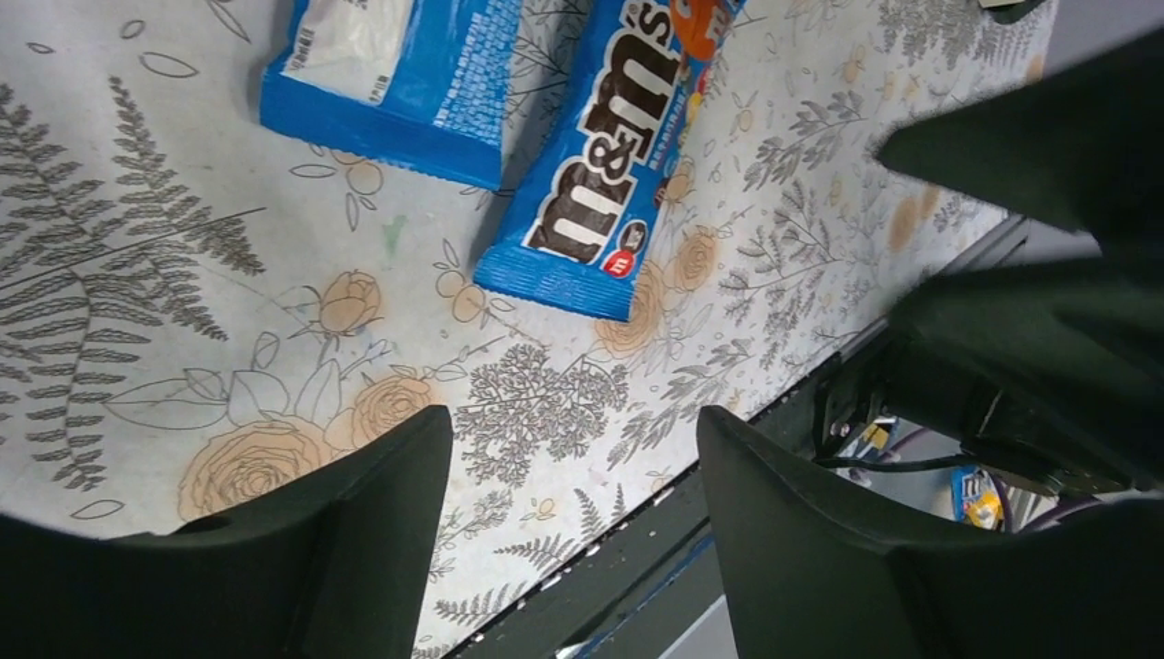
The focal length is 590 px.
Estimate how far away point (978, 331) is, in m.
0.137
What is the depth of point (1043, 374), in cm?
14.0
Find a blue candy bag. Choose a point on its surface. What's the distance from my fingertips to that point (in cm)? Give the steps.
Where the fingertips would meet: pixel (575, 410), depth ≈ 14.9 cm
Blue candy bag: pixel (386, 81), depth ≈ 14.1 cm
Ahead = object depth - fingertip depth = 14.1 - 14.9 = -0.8 cm
Right of the fingertips ≈ -4.5 cm
Down from the fingertips ≈ -8.0 cm
Total distance = √(ahead² + right² + down²) = √((-0.8)² + (-4.5)² + (-8.0)²) = 9.2 cm
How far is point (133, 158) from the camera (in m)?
0.126
